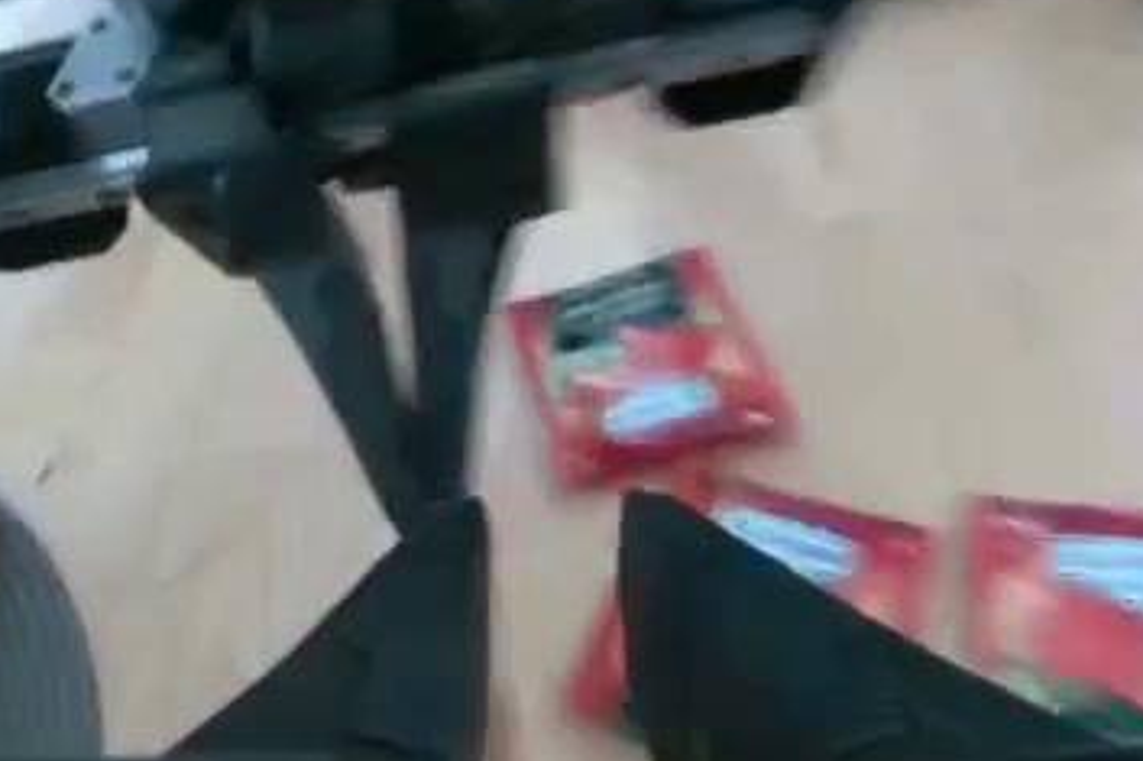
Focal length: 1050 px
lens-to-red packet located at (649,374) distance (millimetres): 297
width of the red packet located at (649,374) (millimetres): 63
